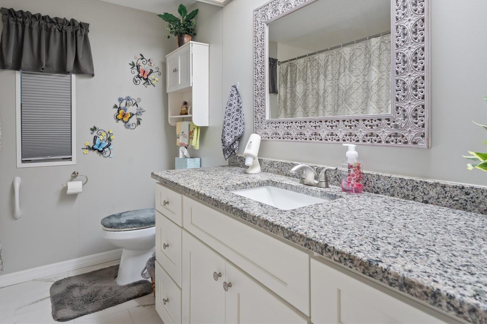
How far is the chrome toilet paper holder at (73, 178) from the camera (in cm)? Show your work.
Edge pixels: (61, 184), (87, 181)
True size ~ 22.8 cm
Size in pixels = sqrt((87 - 61)**2 + (184 - 181)**2) = 26 px
Focal length ~ 290 px
Distance from the camera = focal length * true size / size in pixels = 290 * 22.8 / 26 = 254.3 cm
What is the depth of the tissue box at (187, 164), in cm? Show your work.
Edge pixels: (174, 163), (200, 163)
True size ~ 21.5 cm
Size in pixels = 200 - 174 = 26 px
Distance from the camera = focal length * true size / size in pixels = 290 * 21.5 / 26 = 239.8 cm
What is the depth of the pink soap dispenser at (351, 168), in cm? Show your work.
Edge pixels: (352, 144), (351, 193)
True size ~ 19.1 cm
Size in pixels = sqrt((352 - 351)**2 + (193 - 144)**2) = 49 px
Distance from the camera = focal length * true size / size in pixels = 290 * 19.1 / 49 = 113.0 cm
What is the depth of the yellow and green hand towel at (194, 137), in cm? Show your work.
Edge pixels: (194, 124), (194, 149)
True size ~ 20.3 cm
Size in pixels = 149 - 124 = 25 px
Distance from the camera = focal length * true size / size in pixels = 290 * 20.3 / 25 = 235.5 cm
